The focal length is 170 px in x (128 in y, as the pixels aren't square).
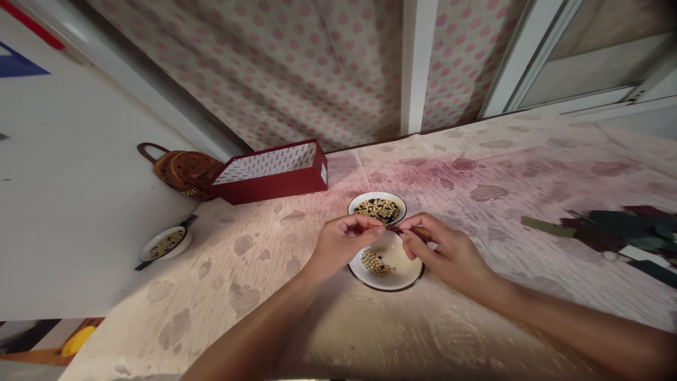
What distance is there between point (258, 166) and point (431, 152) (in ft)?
1.933

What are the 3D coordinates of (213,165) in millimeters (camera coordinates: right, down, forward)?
(-425, -111, 596)

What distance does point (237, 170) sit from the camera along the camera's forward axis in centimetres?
59.7

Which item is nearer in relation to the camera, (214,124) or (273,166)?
(273,166)

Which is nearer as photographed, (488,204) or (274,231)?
(488,204)

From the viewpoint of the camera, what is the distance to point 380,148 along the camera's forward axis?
57.8 cm

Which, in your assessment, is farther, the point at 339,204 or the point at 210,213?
the point at 210,213

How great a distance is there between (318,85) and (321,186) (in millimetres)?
462

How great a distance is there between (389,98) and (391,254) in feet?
2.175

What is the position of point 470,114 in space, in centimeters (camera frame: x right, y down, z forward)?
(56.1, -39.6, 66.3)

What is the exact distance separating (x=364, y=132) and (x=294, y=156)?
1.235ft

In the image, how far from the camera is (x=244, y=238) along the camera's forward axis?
410 mm

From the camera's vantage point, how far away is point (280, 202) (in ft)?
1.590

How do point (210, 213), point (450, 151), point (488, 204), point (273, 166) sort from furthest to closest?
point (273, 166) > point (210, 213) > point (450, 151) > point (488, 204)

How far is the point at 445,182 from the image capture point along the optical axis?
384 mm

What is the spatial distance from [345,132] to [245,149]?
548 mm

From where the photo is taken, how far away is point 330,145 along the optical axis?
0.773m

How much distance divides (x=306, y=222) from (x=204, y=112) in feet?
2.695

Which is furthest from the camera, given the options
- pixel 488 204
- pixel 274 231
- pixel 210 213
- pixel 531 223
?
pixel 210 213

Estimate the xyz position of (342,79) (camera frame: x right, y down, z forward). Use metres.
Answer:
(0.039, -0.473, 0.542)

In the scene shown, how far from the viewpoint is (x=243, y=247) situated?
387 millimetres

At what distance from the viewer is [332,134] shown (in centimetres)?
71.4

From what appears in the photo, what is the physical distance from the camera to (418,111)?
54.6 cm
